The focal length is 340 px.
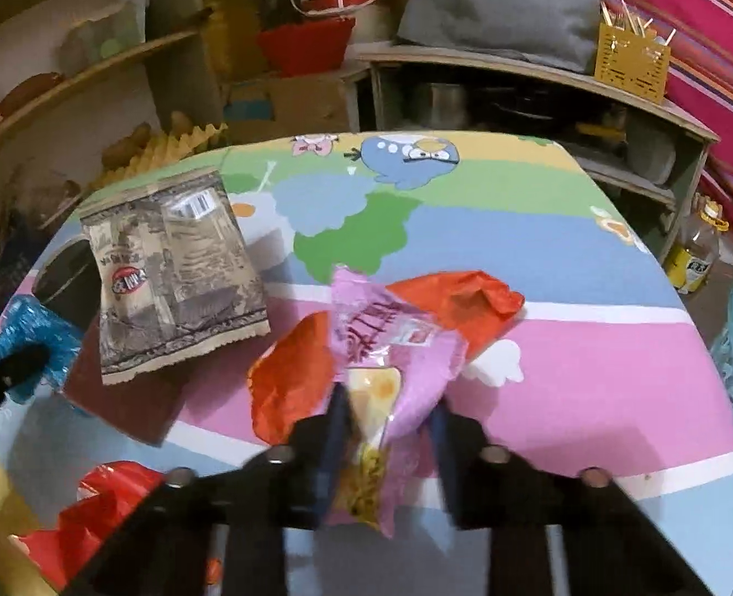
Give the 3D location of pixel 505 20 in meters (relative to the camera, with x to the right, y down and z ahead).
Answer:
(0.277, -0.579, 0.484)

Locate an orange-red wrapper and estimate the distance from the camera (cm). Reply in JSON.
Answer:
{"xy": [457, 293], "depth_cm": 17.1}

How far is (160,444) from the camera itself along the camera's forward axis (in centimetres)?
14.2

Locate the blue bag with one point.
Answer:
(48, 326)

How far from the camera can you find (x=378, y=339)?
0.390 feet

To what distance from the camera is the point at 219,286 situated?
0.16m

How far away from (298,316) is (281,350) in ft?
0.12

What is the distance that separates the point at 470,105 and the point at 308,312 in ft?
2.38

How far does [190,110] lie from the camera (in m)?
0.68

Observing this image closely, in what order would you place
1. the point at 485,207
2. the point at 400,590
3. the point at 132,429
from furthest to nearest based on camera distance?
1. the point at 485,207
2. the point at 132,429
3. the point at 400,590

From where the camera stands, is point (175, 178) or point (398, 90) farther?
point (398, 90)

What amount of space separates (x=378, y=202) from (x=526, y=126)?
57.1 centimetres

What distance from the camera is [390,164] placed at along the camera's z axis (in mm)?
312

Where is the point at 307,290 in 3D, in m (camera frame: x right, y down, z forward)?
(-0.036, -0.005, 0.206)

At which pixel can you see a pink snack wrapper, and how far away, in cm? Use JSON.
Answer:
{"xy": [390, 337], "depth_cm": 11.8}

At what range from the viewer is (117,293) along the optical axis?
13.0cm

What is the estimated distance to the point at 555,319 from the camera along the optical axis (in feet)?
0.56

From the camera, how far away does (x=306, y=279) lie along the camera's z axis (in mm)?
213

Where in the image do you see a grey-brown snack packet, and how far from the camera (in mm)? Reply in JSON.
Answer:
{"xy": [175, 282], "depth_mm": 148}

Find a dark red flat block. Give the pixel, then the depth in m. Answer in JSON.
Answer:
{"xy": [125, 398], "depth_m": 0.139}

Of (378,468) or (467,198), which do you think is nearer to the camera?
(378,468)

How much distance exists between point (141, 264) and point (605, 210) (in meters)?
0.34
